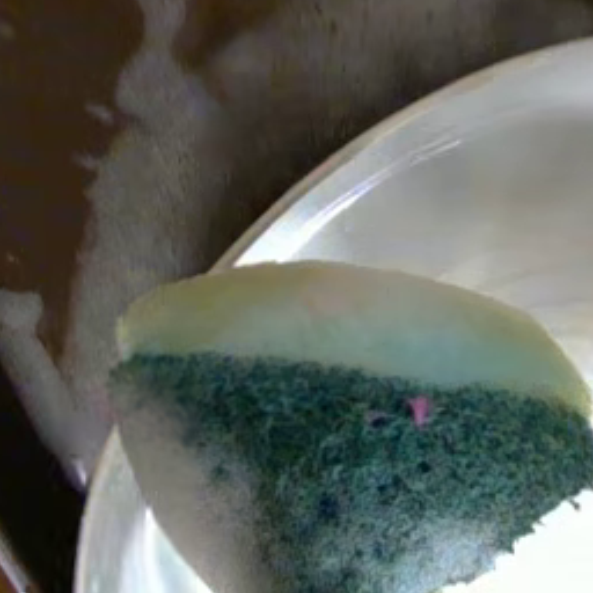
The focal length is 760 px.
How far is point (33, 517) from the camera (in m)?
0.138
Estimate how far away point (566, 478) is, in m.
0.082
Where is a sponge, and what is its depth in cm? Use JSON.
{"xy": [353, 406], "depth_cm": 7.7}
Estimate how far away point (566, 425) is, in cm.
8.4
